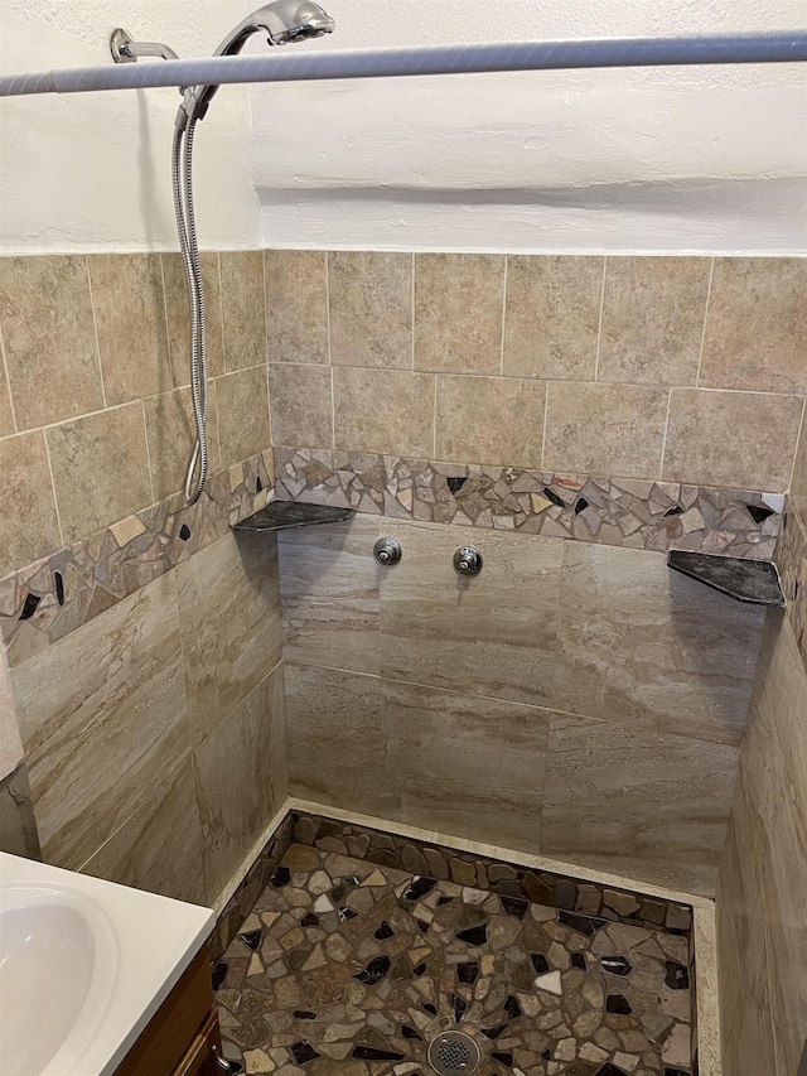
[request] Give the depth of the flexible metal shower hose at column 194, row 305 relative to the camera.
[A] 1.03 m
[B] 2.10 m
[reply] [B]
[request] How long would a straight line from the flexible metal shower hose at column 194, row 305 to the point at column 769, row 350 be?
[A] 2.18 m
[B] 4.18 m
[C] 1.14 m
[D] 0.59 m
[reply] [C]
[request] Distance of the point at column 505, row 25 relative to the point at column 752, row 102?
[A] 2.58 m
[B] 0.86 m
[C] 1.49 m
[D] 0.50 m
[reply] [D]
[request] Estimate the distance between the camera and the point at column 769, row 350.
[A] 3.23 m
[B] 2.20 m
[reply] [B]
